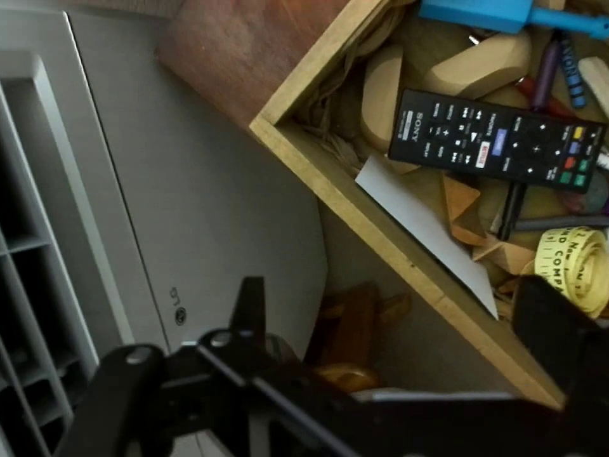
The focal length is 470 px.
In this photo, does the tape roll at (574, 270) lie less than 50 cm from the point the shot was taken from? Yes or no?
Yes
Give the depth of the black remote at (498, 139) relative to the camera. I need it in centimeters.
28.9 cm or so.
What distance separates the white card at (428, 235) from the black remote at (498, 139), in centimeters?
~7.4 cm
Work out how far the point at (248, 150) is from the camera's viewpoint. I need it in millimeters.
Depth: 583 mm.
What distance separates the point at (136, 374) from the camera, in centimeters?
That's 10.0 cm.
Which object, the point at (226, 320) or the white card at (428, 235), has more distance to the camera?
Farther: the point at (226, 320)
